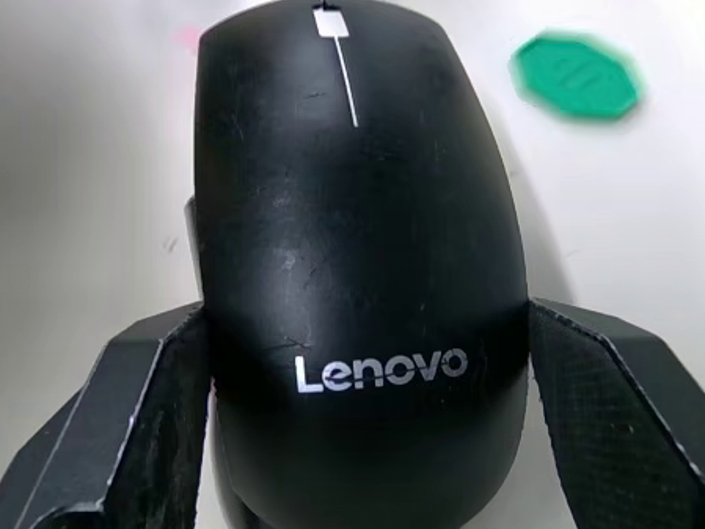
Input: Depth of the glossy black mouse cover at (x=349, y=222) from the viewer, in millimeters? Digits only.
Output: 92
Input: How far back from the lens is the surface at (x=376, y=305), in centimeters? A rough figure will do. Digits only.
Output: 9
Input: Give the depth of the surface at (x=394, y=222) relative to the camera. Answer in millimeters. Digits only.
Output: 93
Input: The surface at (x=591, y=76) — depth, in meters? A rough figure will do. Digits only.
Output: 0.23
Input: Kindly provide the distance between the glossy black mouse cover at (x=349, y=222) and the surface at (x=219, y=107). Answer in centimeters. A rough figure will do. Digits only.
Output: 4
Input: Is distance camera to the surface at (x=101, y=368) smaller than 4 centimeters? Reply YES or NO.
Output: NO
